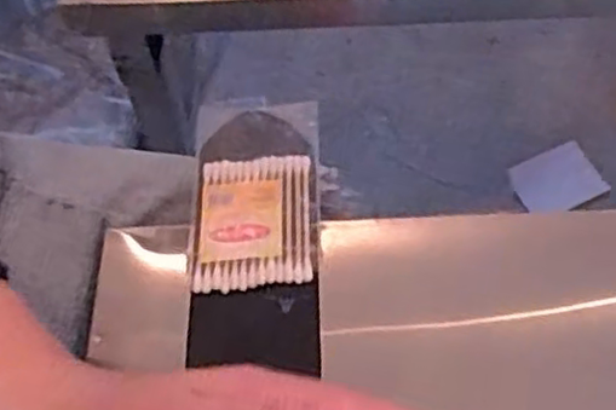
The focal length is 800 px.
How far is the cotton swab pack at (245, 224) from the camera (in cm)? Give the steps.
Endpoints: (254, 158), (254, 289)
Real size ≈ 6.5 cm
Size in the image = 289 − 158 = 131 px
Distance from the camera = focal length × real size / size in the image = 800 × 6.5 / 131 = 39.7 cm
